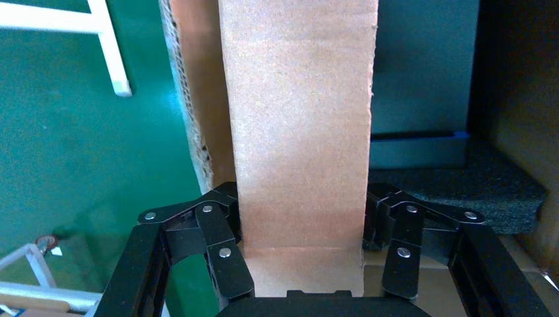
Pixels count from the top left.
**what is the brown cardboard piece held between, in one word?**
jaws

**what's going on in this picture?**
a black two-fingered gripper is holding a plain brown cardboard piece over an open cardboard box with dark items inside, with a green surface off to the left.

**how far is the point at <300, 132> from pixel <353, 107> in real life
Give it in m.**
0.022 metres

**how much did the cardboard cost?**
the photo can't tell you what the cardboard cost.

